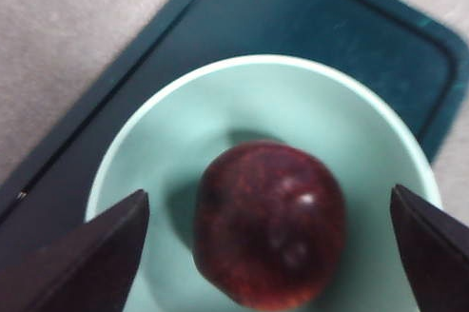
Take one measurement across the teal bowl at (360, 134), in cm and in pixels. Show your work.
Real size ≈ 12.7 cm
Edge pixels: (91, 189), (438, 189)
Apparent size = 438 - 91 = 347 px
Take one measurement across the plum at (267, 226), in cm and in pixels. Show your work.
Real size ≈ 5.7 cm
Edge pixels: (194, 215), (345, 238)
Apparent size = √((345 - 194)² + (238 - 215)²) = 153 px
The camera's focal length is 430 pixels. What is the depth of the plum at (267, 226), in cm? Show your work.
Depth = focal length × real size / apparent size = 430 × 5.7 / 153 = 16.0 cm
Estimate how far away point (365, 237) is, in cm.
19.3
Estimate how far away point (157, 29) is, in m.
0.237
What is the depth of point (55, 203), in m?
0.203
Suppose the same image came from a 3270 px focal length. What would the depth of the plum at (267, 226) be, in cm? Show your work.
Depth = focal length × real size / apparent size = 3270 × 5.7 / 153 = 121.8 cm
